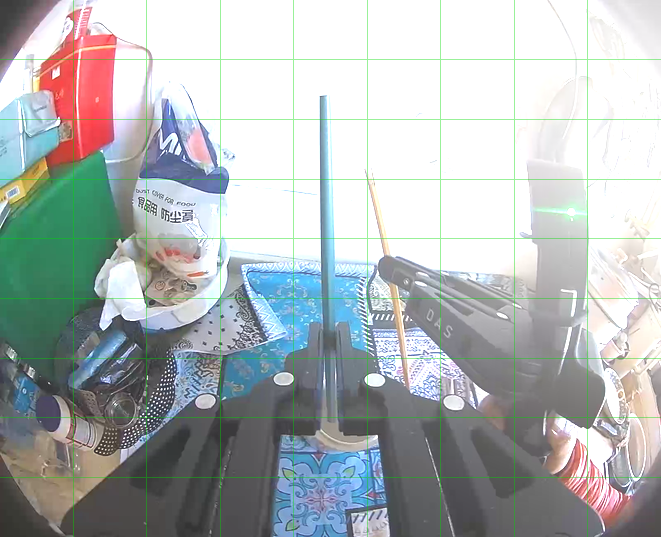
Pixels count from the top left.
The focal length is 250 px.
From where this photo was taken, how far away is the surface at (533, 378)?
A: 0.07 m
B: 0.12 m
A

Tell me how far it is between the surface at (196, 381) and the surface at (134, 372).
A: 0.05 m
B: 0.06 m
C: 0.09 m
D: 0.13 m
C

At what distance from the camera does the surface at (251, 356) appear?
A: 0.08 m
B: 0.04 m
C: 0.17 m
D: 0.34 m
D

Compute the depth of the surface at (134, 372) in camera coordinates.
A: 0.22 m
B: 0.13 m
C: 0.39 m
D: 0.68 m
A

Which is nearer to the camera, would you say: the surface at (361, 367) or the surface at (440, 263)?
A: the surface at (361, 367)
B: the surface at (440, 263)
A

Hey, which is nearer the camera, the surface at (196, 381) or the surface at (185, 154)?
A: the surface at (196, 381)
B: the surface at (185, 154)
B

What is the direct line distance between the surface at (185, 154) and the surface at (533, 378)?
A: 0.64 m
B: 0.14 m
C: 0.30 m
C

